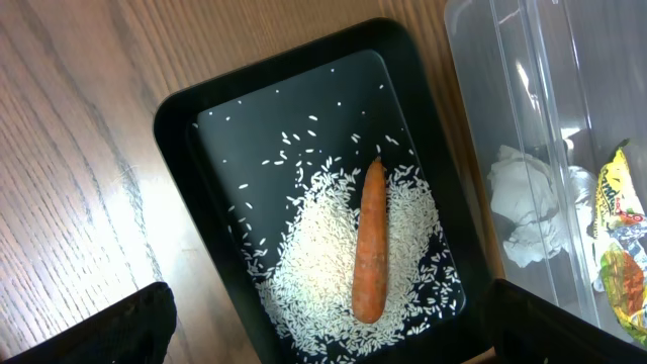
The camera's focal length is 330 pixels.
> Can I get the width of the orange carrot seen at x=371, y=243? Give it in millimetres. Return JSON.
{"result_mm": 25}
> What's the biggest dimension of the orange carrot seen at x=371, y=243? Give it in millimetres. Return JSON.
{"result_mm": 133}
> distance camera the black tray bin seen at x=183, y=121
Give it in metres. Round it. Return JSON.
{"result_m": 0.24}
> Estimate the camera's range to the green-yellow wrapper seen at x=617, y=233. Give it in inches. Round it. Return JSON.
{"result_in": 10}
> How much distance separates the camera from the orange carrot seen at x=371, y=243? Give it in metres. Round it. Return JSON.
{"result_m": 0.26}
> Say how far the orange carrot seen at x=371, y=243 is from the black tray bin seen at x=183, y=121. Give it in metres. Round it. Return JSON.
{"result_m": 0.17}
